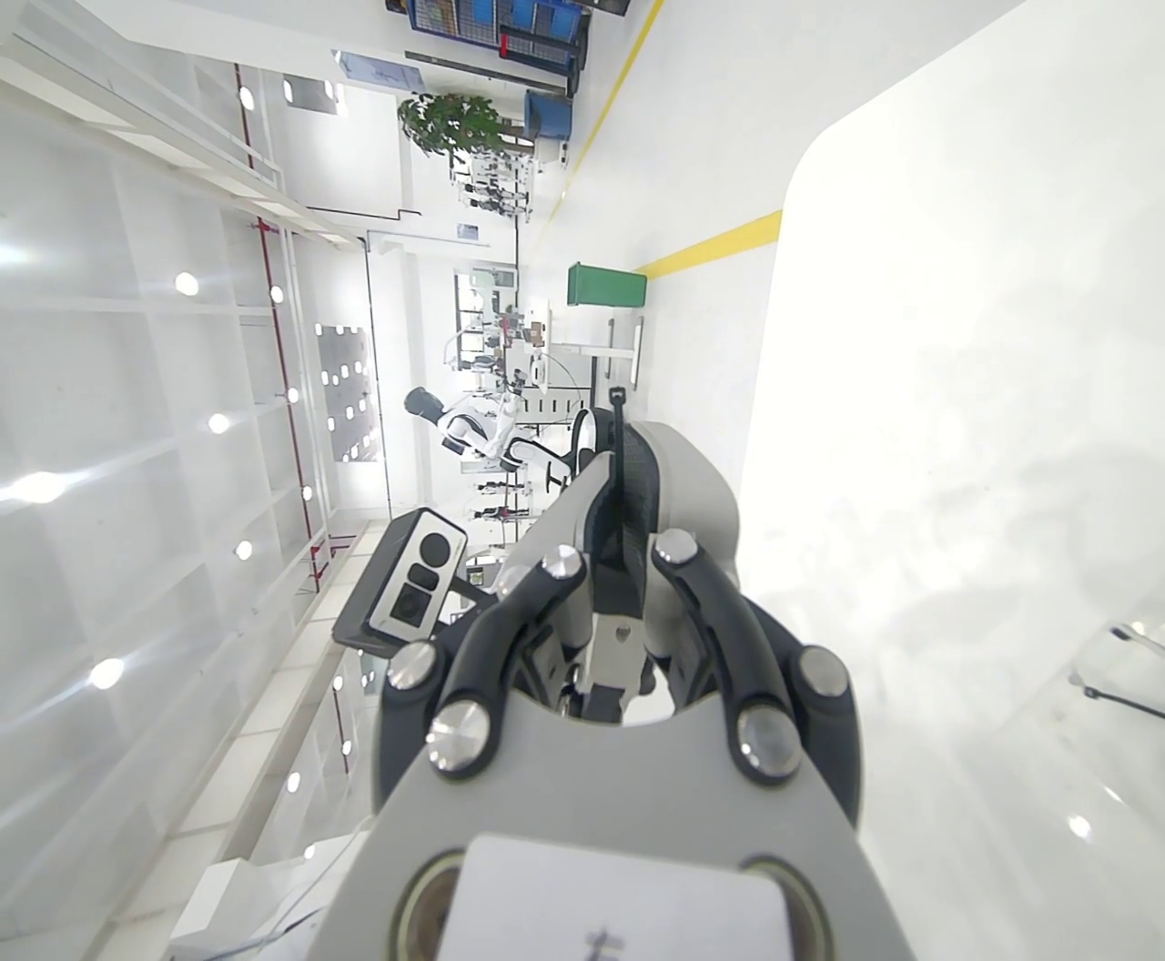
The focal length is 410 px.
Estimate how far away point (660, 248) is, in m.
2.381
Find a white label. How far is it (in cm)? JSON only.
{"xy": [528, 899], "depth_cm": 4.4}
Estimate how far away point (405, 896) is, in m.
0.046
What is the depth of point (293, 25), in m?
3.396
